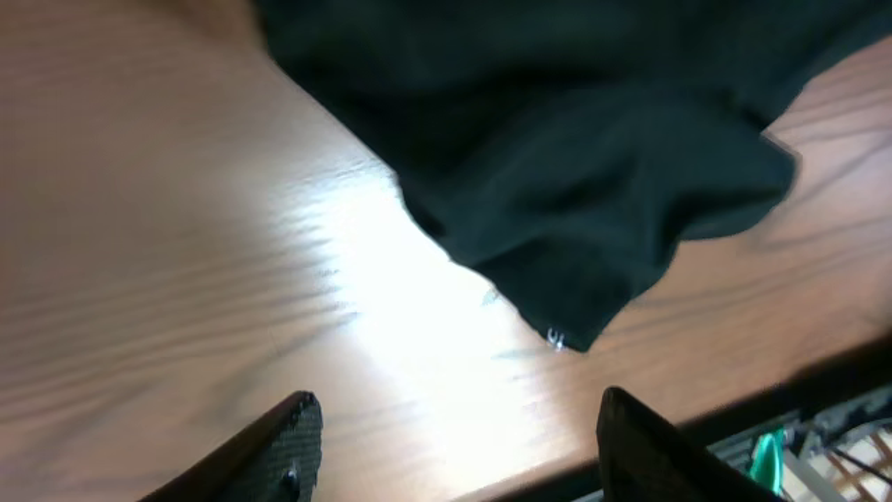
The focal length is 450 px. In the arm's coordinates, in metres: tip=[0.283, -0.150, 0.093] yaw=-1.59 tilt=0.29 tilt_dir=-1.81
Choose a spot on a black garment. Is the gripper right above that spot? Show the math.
Black garment: at (562, 117)
Where the gripper would land: (374, 210)
Gap right in the image ≈ 0.075 m
Gap up in the image ≈ 0.034 m
Image right, in the arm's axes = (cos(yaw), sin(yaw)) = (cos(-1.59), sin(-1.59)) = (-0.019, -1.000)
Image up, in the arm's axes = (-sin(yaw), cos(yaw)) = (1.000, -0.019)
Move = gap right × image right + gap up × image up = 0.075 × (-0.019, -1.000) + 0.034 × (1.000, -0.019) = (0.033, -0.076) m
New position = tip + move = (0.283, -0.150) + (0.033, -0.076) = (0.316, -0.226) m
Distance to move = √(0.033² + (-0.076)²) = 0.083 m
Lined up (within 0.02 m)? 0.083 ≥ 0.02, so no
